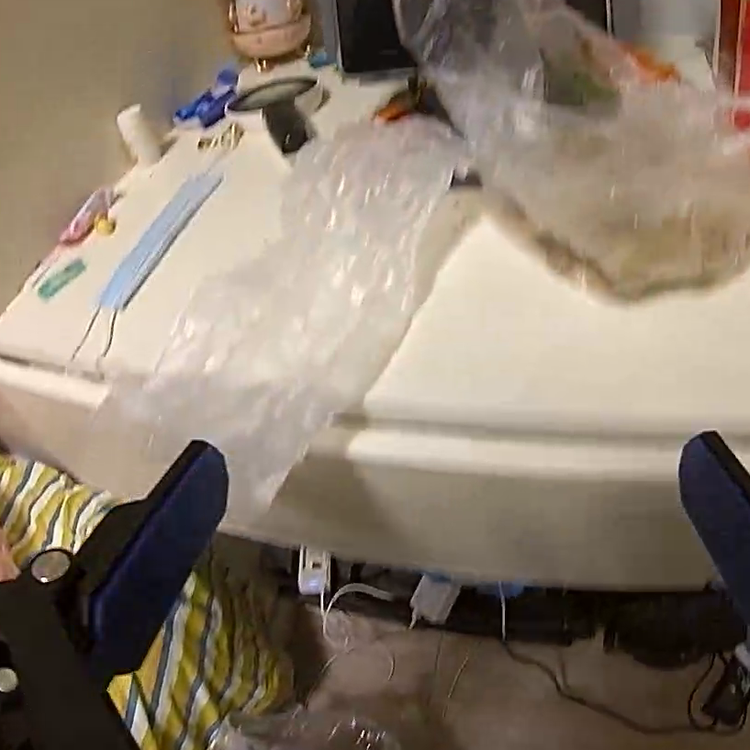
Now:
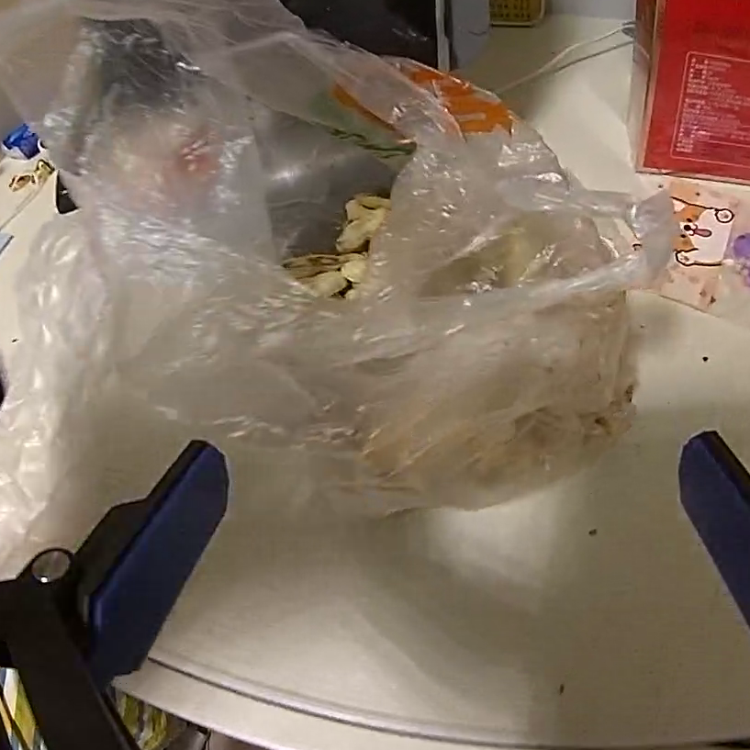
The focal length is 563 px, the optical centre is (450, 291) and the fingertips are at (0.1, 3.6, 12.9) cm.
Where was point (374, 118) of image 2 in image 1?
[600, 69]
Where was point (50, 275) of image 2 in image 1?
[332, 174]
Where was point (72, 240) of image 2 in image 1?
[352, 149]
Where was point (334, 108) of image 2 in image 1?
[577, 60]
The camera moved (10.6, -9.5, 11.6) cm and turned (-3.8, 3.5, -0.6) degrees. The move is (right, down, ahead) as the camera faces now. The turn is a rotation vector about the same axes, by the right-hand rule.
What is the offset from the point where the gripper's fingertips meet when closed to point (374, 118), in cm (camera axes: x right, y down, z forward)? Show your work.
In image 1: (600, 69)
Lens distortion: too large to triangulate
Estimated depth: about 21.2 cm
Right of the camera: about -3.0 cm
Down from the camera: about -6.8 cm
From the fingertips = (right, down, depth) - fingertips = (-3.0, -6.8, 21.2) - (0.1, 3.6, 12.9) = (-3.1, -10.4, 8.3) cm
Between the fingers? no
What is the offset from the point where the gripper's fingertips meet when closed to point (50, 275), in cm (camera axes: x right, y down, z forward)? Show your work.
In image 1: (332, 174)
Lens distortion: too large to triangulate
Estimated depth: about 22.5 cm
Right of the camera: about -19.6 cm
Down from the camera: about -0.8 cm
From the fingertips = (right, down, depth) - fingertips = (-19.6, -0.8, 22.5) - (0.1, 3.6, 12.9) = (-19.7, -4.4, 9.6) cm
Between the fingers? no
